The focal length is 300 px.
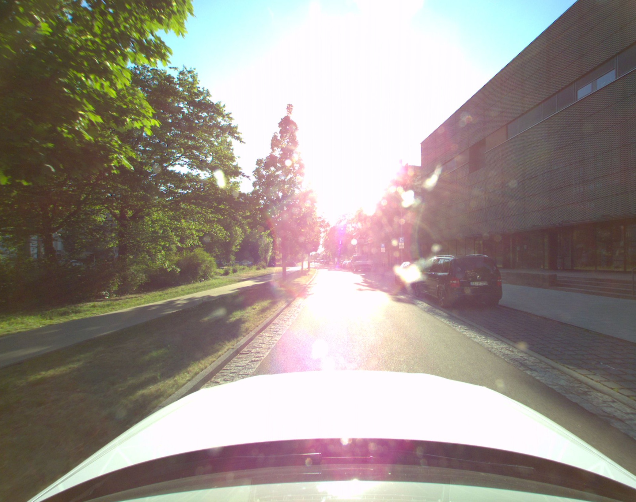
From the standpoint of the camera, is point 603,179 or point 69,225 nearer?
point 69,225

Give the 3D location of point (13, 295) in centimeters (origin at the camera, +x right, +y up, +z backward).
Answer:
(-801, -117, -839)

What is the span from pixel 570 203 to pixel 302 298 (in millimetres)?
15927

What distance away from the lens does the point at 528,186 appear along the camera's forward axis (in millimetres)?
18909

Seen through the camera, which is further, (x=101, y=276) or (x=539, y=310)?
(x=101, y=276)

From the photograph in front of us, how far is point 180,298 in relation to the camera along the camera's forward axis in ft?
42.9

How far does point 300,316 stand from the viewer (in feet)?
29.7

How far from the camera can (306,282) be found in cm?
2027

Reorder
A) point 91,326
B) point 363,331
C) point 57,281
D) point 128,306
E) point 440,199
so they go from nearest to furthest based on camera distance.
point 363,331, point 91,326, point 57,281, point 128,306, point 440,199

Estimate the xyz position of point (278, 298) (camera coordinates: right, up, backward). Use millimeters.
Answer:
(-1633, -1984, -12549)

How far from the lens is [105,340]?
653 centimetres

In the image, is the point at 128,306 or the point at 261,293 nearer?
the point at 128,306

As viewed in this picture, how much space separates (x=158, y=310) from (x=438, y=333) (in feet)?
28.4

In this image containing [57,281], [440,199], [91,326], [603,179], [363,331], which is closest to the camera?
[363,331]

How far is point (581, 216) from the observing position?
15.3 metres

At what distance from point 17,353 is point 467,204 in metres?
28.1

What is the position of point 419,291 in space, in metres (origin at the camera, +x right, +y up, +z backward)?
(4.09, -1.60, -11.61)

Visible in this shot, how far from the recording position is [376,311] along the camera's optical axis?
9.14 meters

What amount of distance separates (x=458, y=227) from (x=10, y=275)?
1126 inches

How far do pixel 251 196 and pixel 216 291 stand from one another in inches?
247

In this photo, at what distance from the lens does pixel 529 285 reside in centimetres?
1350

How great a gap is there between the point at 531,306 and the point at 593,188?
10.8 m

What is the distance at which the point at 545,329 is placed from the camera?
6403 mm
